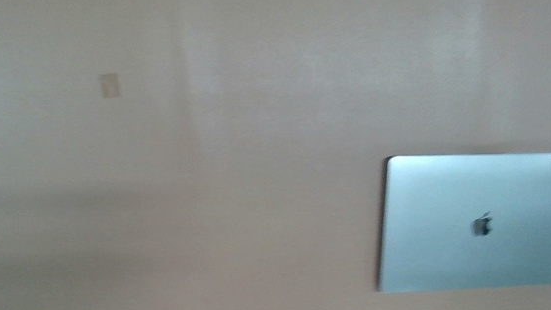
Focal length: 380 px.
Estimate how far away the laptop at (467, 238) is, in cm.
60.2
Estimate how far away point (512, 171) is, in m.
0.564
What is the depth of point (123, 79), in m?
0.496
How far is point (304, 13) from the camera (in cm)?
49.7
